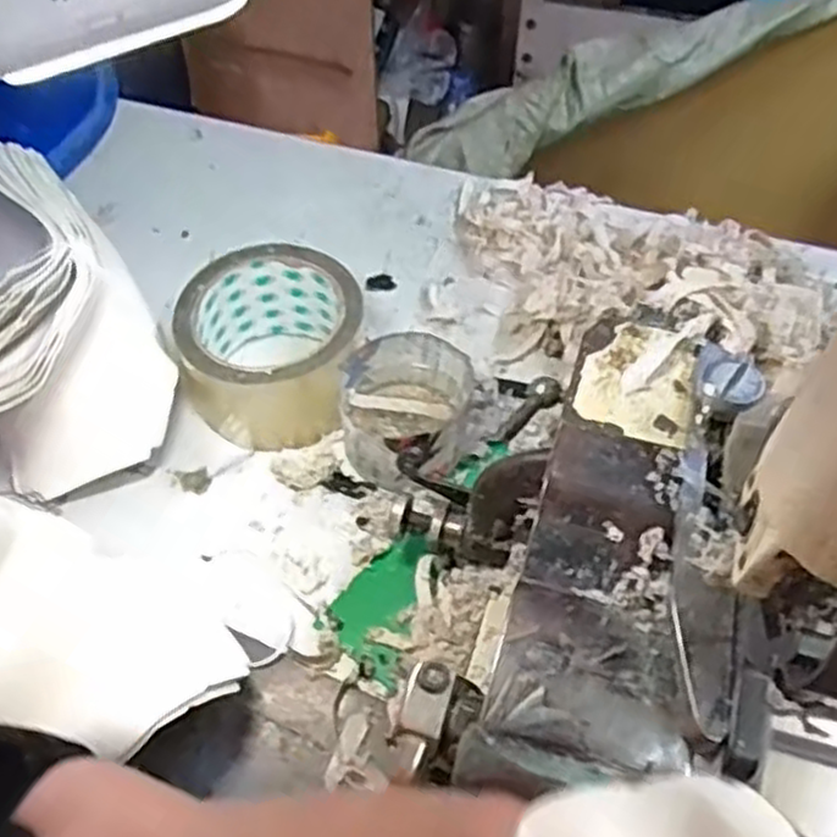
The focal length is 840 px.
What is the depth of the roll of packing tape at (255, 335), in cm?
46.5
